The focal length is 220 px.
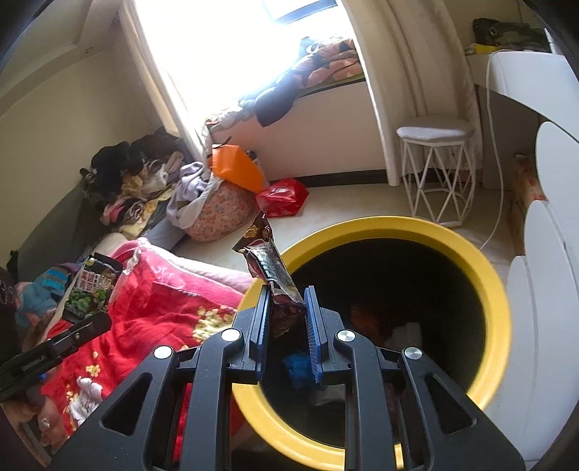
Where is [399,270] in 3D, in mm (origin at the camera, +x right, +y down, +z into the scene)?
(143, 41, 258)

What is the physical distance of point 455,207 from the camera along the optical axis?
0.839 metres

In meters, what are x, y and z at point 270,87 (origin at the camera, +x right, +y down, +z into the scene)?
(-0.110, -0.949, 1.164)

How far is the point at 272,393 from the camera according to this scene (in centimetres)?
18.2

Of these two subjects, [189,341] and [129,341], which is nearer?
[189,341]

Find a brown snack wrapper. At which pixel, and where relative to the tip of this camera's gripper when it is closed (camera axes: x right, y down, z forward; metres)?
(269, 264), offset (-0.011, -0.022, -0.008)

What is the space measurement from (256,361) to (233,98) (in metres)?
2.124

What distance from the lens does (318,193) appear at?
1.490m

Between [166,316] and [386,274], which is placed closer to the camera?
[386,274]

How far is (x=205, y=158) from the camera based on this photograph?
1675mm

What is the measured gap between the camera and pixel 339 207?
1275 millimetres

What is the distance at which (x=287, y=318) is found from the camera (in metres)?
0.110

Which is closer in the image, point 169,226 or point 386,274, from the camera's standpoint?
point 386,274

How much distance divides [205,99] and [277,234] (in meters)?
1.433

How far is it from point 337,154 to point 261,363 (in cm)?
140.8

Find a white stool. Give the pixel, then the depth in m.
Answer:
(436, 170), 0.976 m

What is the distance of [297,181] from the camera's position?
1.536 meters

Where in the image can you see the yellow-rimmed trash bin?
[488,275]

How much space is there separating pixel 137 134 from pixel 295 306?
2.851 meters

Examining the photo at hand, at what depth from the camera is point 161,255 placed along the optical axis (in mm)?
516
